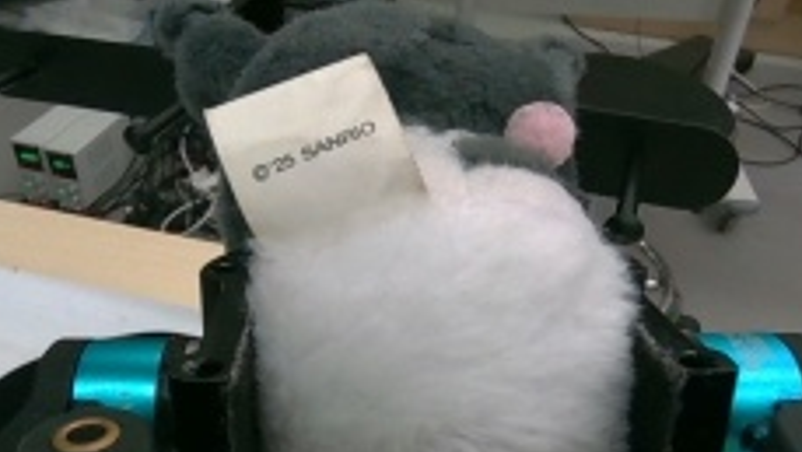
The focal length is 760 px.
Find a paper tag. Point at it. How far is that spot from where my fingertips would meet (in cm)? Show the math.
Where the fingertips would meet: at (395, 320), depth ≈ 11.2 cm
Paper tag: at (316, 148), depth ≈ 9.0 cm
Ahead = object depth - fingertip depth = 9.0 - 11.2 = -2.2 cm
Right of the fingertips ≈ -1.1 cm
Down from the fingertips ≈ -2.2 cm
Straight-line distance = √(ahead² + right² + down²) = √((-2.2)² + (-1.1)² + (-2.2)²) = 3.3 cm
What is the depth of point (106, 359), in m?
0.08
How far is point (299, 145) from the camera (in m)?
0.09
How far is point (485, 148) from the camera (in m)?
0.10
